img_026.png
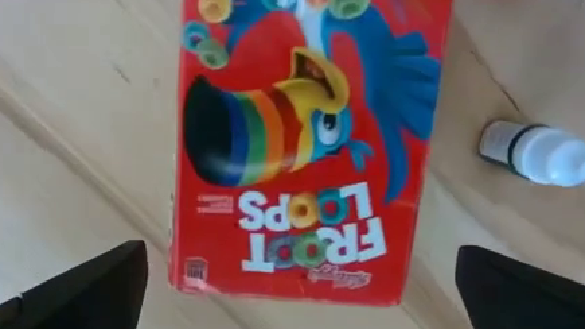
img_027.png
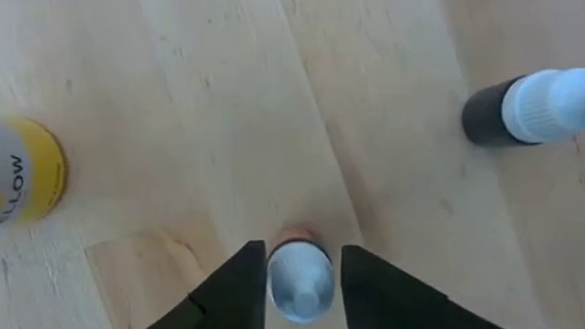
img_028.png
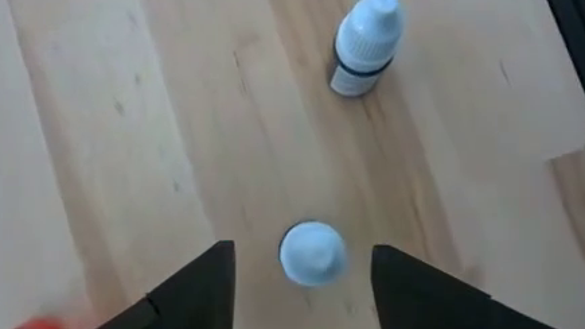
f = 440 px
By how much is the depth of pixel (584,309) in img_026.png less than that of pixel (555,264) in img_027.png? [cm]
7.0 centimetres
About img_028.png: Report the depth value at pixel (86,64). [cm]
15.2 centimetres
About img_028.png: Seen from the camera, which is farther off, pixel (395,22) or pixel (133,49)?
pixel (133,49)
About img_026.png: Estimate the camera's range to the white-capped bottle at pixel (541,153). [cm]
13.6 centimetres
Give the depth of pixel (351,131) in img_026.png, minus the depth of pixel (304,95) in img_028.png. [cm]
-2.9 centimetres
